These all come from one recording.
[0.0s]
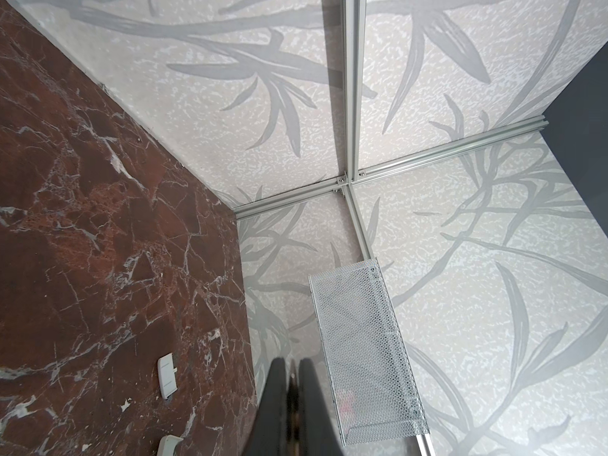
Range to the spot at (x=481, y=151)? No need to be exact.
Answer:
0.79 m
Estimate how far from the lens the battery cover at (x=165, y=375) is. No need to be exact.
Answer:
0.35 m
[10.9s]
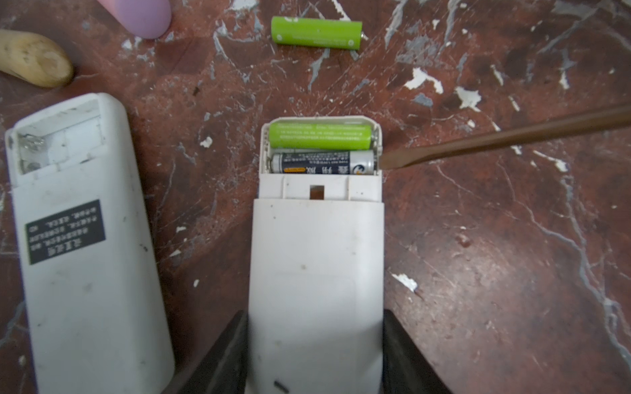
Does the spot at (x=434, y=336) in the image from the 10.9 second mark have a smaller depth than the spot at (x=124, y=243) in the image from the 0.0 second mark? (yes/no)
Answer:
yes
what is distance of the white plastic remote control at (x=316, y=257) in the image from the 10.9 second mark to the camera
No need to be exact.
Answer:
0.09 m
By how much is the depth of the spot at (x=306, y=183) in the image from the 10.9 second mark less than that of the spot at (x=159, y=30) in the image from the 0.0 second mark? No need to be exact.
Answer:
0.26 m
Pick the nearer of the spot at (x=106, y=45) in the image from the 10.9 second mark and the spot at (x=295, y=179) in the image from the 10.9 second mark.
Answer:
the spot at (x=295, y=179) in the image from the 10.9 second mark
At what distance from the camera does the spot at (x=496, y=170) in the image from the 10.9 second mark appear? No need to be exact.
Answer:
0.10 m
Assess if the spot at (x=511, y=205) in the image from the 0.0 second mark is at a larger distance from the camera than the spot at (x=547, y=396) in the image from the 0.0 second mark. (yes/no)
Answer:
yes
